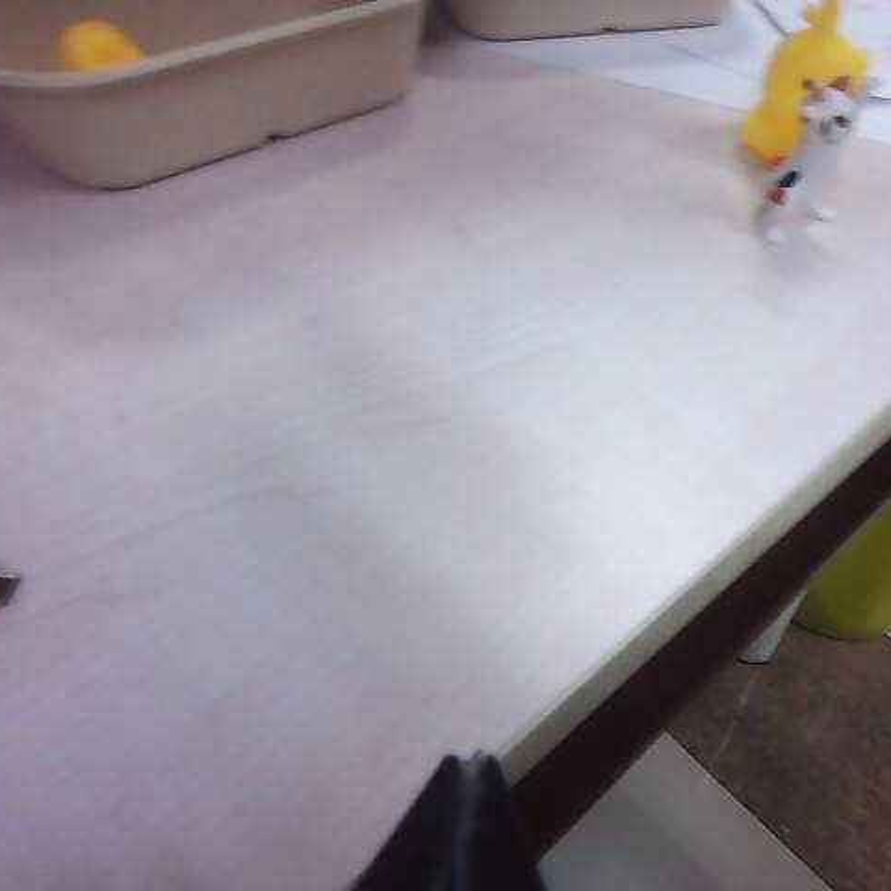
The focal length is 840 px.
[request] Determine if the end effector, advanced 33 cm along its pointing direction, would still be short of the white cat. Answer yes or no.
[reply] No.
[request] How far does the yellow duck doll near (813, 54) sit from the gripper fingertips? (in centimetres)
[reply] 30.7 cm.
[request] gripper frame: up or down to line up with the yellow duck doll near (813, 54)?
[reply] Up.
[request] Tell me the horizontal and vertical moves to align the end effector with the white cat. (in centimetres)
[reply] Right by 9.8 cm and up by 4.0 cm.
